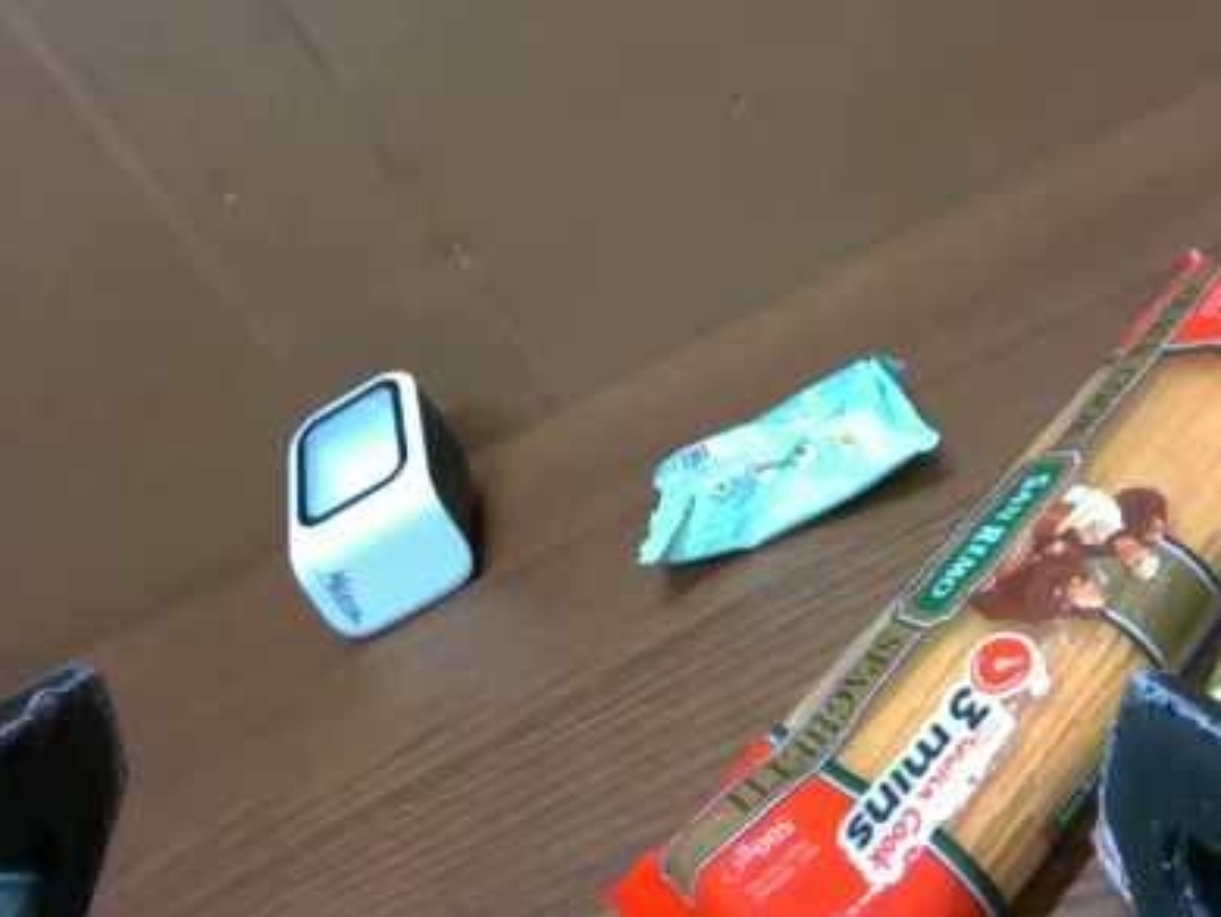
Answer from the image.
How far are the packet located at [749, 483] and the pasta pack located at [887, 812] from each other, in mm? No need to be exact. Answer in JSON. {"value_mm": 192}
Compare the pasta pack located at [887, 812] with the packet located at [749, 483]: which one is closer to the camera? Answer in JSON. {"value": "pasta pack"}
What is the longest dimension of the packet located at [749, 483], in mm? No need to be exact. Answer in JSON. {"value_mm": 125}
